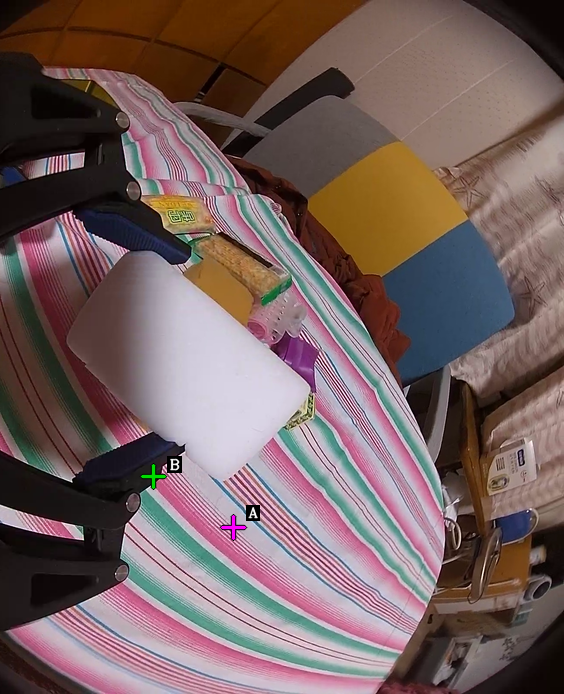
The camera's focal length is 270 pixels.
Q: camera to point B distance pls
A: about 82mm
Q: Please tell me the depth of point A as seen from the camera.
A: about 168mm
